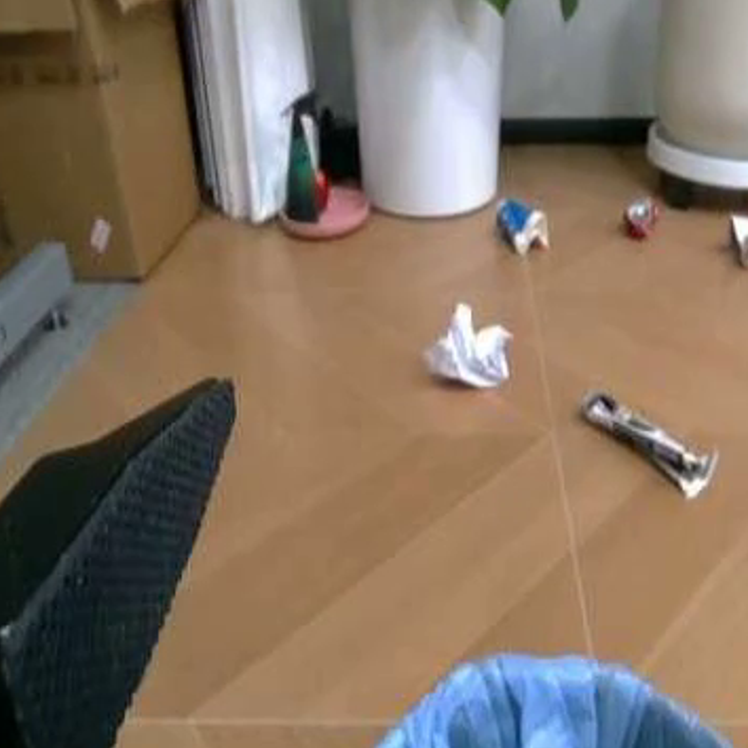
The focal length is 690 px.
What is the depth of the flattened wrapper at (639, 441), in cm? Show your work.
Physical size ≈ 20.1 cm
Endpoints: (579, 407), (708, 480)
Size in the image = √((708 − 579)² + (480 − 407)²) = 148 px
Depth = focal length × physical size ÷ size in the image = 690 × 20.1 ÷ 148 = 93.7 cm
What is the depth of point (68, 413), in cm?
105.3
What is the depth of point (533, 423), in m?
1.024
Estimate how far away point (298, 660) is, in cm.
71.6
